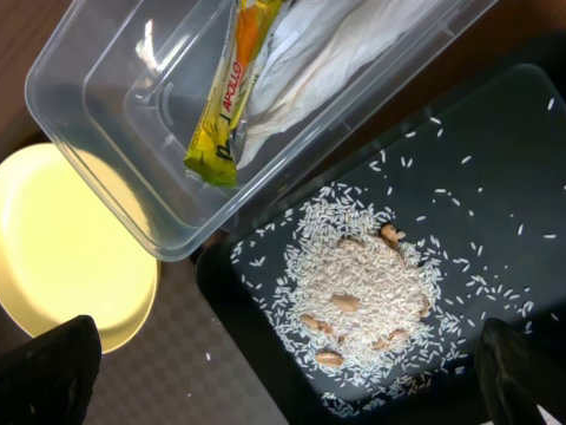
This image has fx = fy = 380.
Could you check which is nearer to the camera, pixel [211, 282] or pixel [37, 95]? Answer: pixel [37, 95]
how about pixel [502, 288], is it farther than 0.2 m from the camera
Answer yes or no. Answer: yes
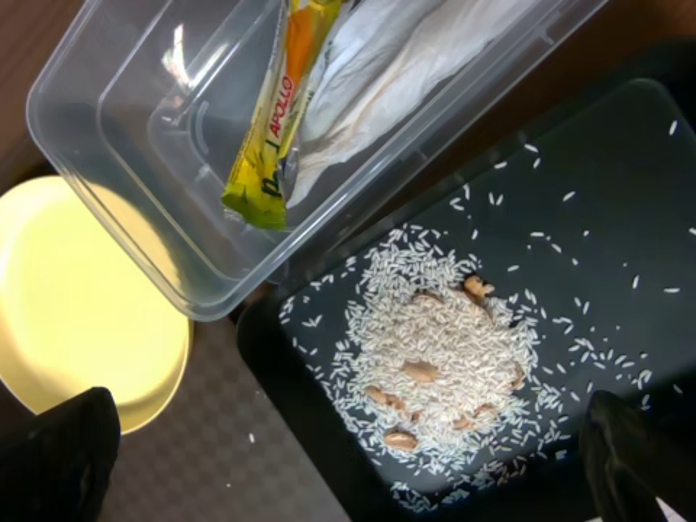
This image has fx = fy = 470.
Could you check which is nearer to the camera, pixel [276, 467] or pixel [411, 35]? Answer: pixel [411, 35]
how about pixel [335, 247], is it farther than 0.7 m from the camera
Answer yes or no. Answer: no
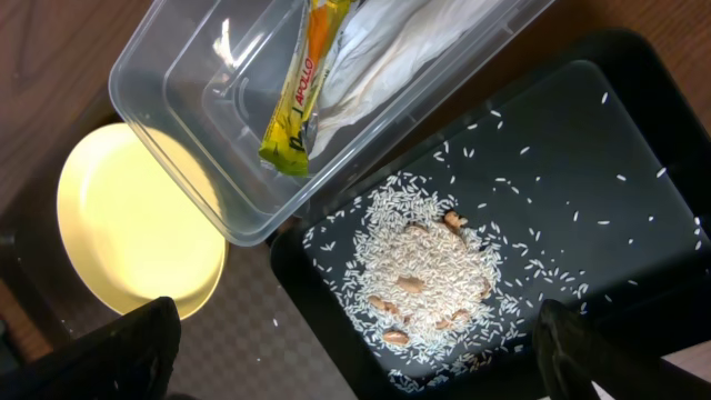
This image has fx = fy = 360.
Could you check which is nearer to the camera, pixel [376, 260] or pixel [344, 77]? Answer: pixel [344, 77]
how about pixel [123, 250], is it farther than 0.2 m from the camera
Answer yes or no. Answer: yes
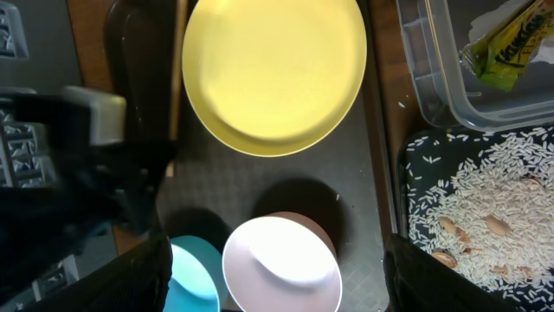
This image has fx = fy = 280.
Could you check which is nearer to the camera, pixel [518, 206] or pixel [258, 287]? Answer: pixel [518, 206]
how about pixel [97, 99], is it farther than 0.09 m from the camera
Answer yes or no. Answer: yes
